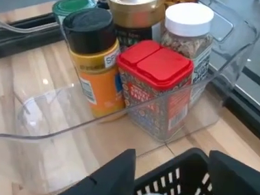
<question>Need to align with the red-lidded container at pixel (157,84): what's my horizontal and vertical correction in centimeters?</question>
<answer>Left 0.9 cm; up 1.8 cm</answer>
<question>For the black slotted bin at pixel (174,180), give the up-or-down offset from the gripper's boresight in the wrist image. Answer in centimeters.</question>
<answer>Down 5.6 cm</answer>
